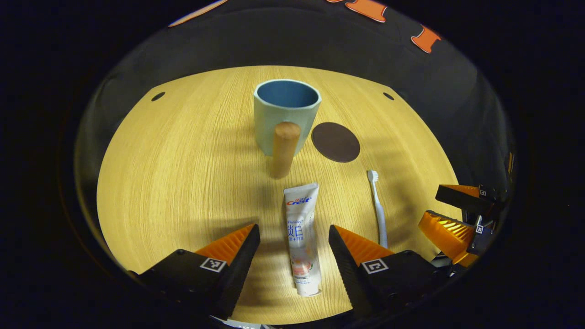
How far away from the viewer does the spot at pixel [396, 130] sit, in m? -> 0.352m.
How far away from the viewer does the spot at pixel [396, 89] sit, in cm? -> 55.6cm.
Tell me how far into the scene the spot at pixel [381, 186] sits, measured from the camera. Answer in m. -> 0.237m.
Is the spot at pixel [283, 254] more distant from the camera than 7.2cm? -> Yes.
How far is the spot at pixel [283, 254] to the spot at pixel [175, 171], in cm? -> 23.0cm.
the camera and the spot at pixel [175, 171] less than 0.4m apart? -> Yes.
